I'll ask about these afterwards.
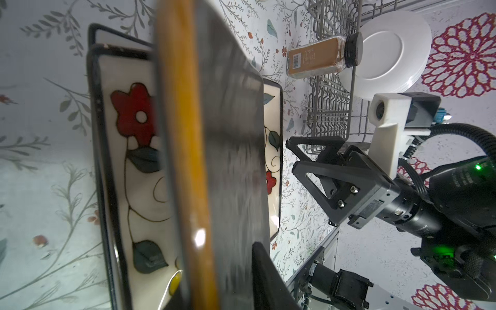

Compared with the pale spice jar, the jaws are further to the left in the image.
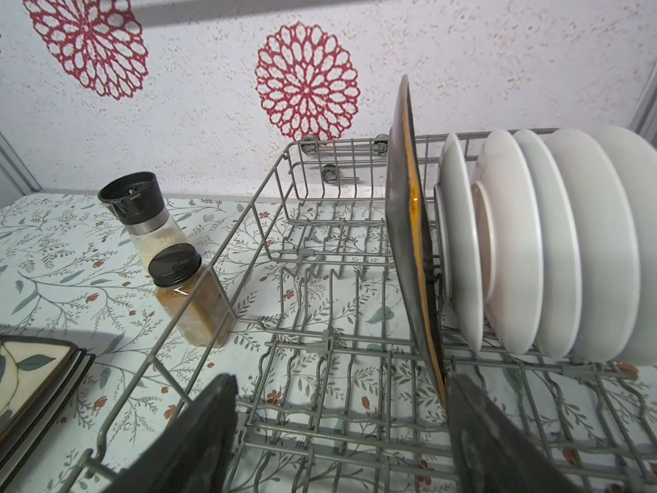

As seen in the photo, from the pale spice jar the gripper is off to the right.
